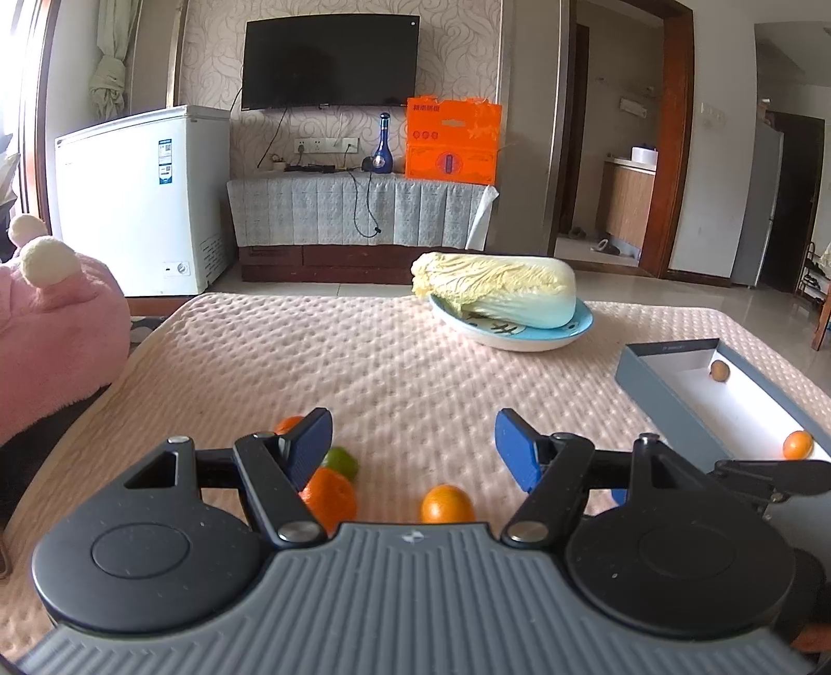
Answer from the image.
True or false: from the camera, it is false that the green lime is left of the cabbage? False
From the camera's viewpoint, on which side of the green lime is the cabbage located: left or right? Right
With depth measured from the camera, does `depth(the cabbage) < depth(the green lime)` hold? No
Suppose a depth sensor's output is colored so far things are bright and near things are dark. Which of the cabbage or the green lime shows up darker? The green lime
